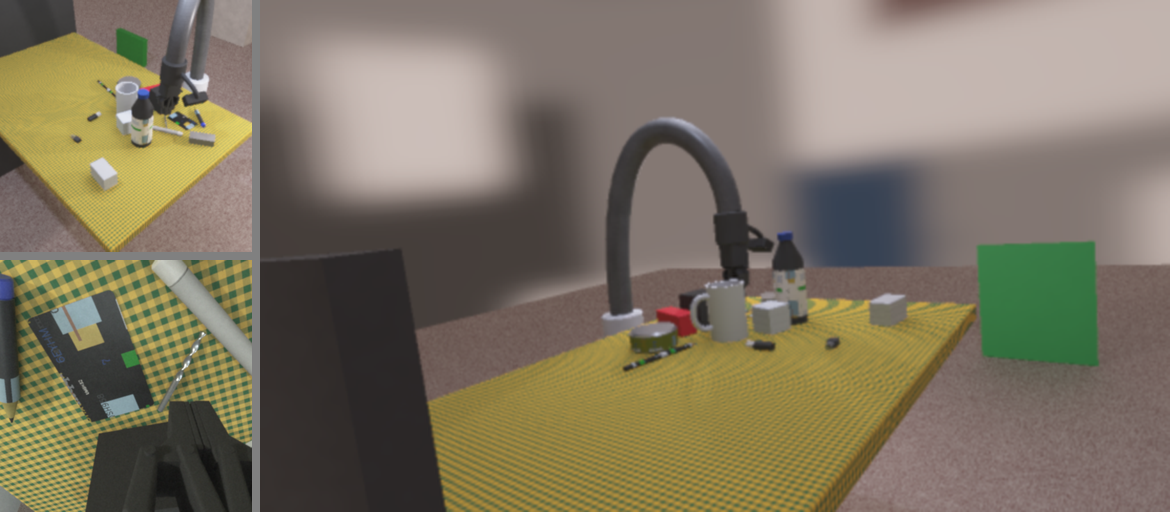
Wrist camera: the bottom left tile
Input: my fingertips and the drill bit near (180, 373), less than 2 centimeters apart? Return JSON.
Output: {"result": false}
